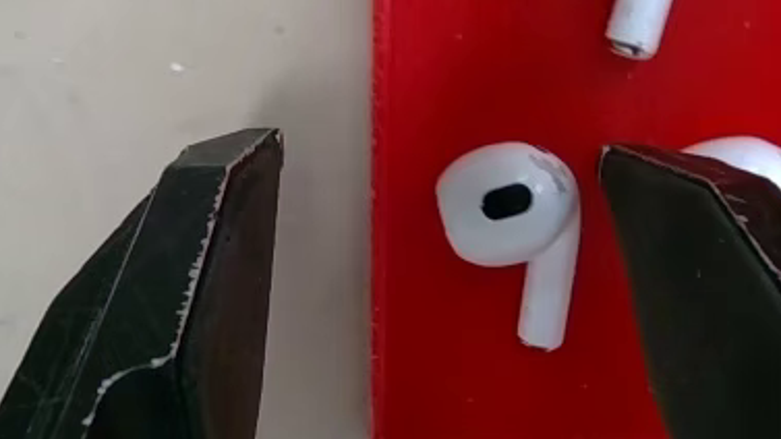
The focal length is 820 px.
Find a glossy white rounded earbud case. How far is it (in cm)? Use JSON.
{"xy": [508, 199], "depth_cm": 10.0}
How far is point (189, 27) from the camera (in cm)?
10.3
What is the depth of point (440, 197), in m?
0.105
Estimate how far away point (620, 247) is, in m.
0.102
